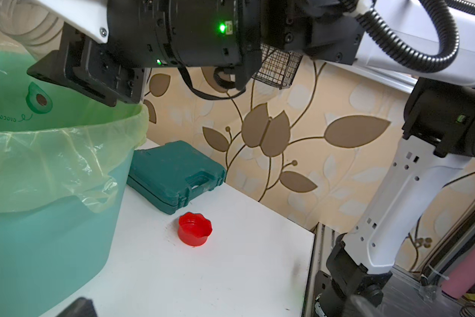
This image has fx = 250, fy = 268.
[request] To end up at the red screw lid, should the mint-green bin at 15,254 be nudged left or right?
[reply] right
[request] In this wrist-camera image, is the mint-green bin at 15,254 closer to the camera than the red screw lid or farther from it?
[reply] closer
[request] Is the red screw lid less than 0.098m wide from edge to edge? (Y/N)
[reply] Y
